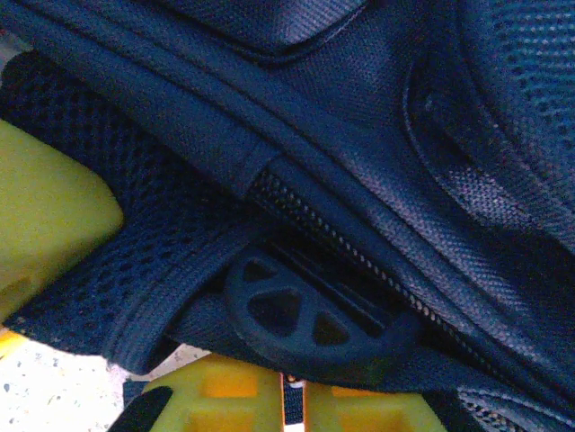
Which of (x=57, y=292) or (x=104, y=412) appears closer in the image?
(x=57, y=292)

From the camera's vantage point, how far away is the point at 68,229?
2.42 inches

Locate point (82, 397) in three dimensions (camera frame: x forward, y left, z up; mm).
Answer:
(168, 100, -86)

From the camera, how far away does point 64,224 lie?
0.201 ft

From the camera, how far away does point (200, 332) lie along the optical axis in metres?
0.068

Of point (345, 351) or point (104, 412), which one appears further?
point (104, 412)

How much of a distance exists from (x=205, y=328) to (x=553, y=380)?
0.226 ft

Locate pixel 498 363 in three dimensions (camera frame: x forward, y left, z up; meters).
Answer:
(0.069, -0.041, -0.028)

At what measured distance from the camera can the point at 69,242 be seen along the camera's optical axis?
6.1 centimetres

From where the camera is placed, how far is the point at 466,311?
2.69 inches

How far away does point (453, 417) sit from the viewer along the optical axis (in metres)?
0.054

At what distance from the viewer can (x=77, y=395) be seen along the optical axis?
169mm

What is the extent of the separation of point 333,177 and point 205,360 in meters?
0.046

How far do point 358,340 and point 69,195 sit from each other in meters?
0.060

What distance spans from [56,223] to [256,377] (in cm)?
4.6

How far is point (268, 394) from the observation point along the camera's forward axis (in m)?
0.061
